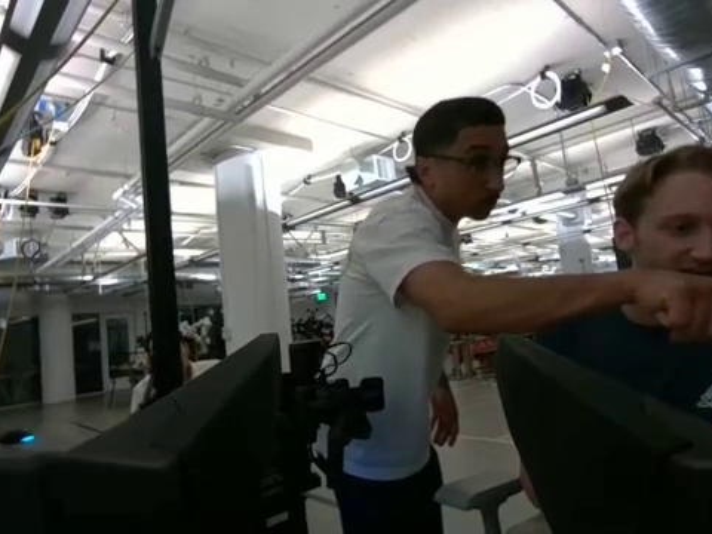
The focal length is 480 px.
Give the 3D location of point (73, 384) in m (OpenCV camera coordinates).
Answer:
(-2.591, 1.081, 4.309)

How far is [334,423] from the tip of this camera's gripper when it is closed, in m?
0.780

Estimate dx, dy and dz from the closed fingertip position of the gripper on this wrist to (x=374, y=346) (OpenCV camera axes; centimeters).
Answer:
(2.7, 13.1, 80.3)

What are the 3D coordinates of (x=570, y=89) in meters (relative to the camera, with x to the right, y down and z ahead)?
(1.548, -1.281, 3.493)

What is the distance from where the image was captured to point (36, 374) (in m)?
4.224

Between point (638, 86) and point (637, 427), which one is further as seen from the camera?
point (638, 86)

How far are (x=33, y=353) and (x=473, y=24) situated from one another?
447.6 cm

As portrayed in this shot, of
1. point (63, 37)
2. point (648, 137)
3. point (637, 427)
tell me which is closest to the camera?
point (637, 427)

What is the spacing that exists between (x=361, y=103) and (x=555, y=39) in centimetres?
135.5

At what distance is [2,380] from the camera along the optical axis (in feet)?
13.503

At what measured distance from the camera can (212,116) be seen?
10.139 feet

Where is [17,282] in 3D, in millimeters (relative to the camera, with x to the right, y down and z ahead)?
(-3133, 144, 4336)

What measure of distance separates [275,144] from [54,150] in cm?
164.5

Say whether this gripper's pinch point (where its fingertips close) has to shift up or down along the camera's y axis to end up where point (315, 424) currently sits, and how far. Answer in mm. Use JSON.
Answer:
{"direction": "down", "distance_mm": 274}

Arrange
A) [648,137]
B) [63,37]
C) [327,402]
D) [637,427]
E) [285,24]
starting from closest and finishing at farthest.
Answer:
[637,427]
[327,402]
[63,37]
[285,24]
[648,137]

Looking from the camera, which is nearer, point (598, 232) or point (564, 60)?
point (564, 60)

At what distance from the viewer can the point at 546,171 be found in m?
4.947

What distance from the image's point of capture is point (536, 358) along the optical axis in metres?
0.091

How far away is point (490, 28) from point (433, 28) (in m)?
0.353

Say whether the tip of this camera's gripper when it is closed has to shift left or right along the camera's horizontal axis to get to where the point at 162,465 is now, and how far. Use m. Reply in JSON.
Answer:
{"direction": "left", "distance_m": 0.029}

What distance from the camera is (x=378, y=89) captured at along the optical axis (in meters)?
3.455

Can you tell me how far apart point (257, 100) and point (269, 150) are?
2.552 ft

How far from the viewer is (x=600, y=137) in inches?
172.27

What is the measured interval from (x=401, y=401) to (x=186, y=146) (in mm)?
2986

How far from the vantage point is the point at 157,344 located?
73.5 cm

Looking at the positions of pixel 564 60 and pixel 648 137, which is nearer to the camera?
pixel 564 60

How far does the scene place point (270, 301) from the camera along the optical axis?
11.335 feet
